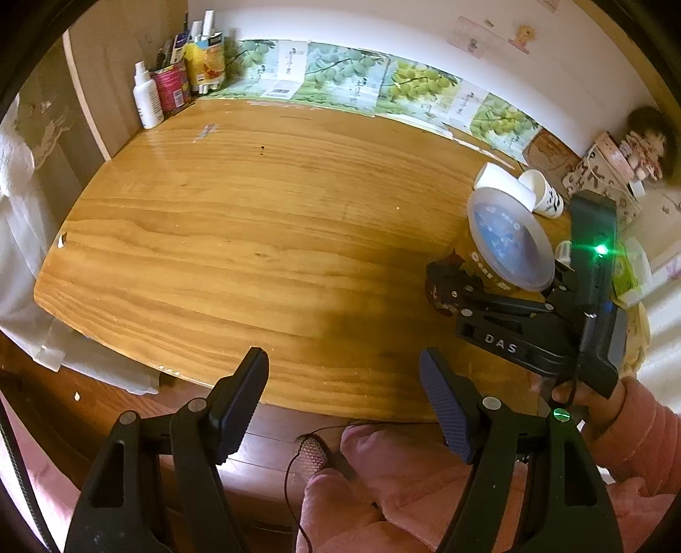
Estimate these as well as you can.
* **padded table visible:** No.
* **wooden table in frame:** Yes.
